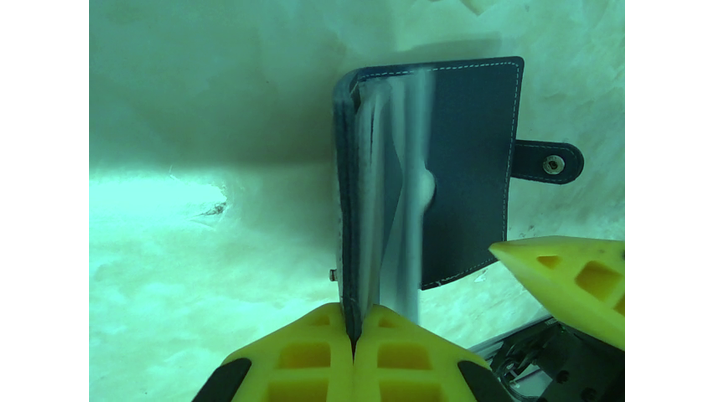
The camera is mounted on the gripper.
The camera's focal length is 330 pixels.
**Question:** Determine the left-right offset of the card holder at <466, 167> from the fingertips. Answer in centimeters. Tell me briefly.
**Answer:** I'd say 4.9 cm to the right.

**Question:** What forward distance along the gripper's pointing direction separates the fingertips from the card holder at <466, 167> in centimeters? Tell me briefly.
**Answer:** Something like 6.8 cm.

